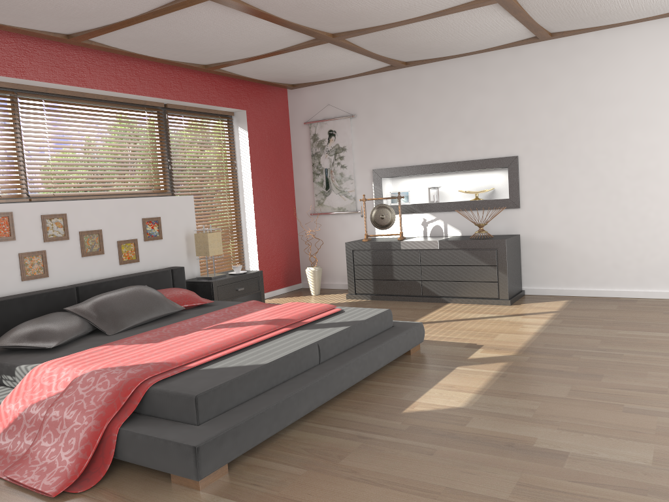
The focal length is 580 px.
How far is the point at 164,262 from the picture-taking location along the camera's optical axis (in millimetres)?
5221

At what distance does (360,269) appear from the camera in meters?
6.08

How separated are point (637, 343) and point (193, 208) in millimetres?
3888

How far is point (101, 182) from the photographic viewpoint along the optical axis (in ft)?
16.6

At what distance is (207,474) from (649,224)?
451 cm

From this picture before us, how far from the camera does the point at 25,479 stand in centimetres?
236

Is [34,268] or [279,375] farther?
[34,268]

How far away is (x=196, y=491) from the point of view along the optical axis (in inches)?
87.7

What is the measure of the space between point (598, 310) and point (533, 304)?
58cm

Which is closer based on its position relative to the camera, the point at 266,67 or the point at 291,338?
the point at 291,338

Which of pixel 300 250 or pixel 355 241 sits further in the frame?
pixel 300 250

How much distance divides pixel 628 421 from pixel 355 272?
3729mm

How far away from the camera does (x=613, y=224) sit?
528 centimetres

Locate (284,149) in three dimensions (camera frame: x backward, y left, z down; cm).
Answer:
(-693, 60, -121)

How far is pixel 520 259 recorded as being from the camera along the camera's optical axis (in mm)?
5672

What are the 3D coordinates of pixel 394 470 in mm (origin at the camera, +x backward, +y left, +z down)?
(-2293, -239, 867)

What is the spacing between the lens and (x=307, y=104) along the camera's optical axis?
686cm

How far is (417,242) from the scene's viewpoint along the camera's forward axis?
5.71 m

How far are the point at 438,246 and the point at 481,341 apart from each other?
163 cm

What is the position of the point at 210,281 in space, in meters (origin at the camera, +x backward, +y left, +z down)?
(-5.15, 1.11, 0.27)

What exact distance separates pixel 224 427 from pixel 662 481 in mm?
1653

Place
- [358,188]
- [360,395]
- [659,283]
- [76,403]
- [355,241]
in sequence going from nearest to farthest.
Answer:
[76,403], [360,395], [659,283], [355,241], [358,188]

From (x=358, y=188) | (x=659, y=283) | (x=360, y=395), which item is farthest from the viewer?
(x=358, y=188)
